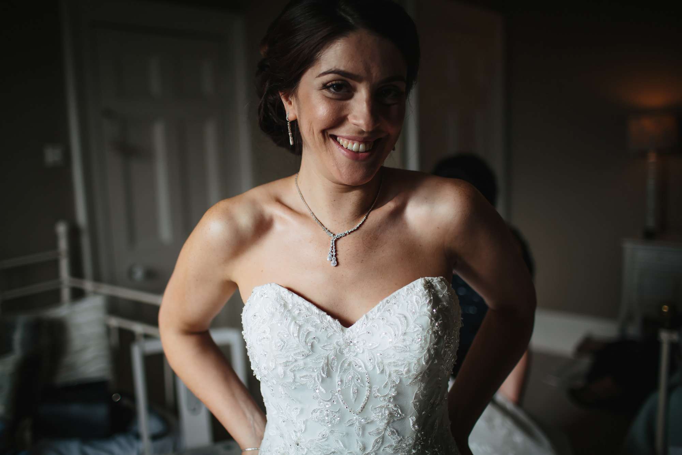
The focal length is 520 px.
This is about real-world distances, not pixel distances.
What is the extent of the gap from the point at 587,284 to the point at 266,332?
13.5 feet

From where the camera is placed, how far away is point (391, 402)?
2.97 feet

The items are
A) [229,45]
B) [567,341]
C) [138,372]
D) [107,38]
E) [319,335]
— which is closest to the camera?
[319,335]

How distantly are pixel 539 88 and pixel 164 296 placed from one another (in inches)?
165

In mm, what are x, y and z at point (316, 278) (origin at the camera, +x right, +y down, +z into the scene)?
(-44, 91, 935)

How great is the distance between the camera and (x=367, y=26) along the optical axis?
0.77 metres

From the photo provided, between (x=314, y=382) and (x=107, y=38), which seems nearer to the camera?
(x=314, y=382)

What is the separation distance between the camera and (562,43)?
4320mm

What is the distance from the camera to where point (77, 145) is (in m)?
2.78

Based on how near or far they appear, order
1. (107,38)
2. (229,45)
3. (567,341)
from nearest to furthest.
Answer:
(107,38)
(229,45)
(567,341)

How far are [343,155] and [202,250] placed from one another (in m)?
0.34

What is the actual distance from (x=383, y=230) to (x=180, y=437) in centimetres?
168

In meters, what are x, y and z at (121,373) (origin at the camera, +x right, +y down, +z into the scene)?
(-1.23, 0.82, 2.93)

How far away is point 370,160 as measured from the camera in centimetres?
81

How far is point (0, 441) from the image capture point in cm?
190

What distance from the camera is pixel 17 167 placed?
262cm

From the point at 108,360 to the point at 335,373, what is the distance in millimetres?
1987

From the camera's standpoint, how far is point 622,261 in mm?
4207

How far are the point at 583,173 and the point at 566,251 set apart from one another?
669 mm

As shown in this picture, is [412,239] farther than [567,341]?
No

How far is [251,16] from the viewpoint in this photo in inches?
133

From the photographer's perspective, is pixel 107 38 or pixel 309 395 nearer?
pixel 309 395

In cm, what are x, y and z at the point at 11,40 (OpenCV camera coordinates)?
(-162, -92, 256)
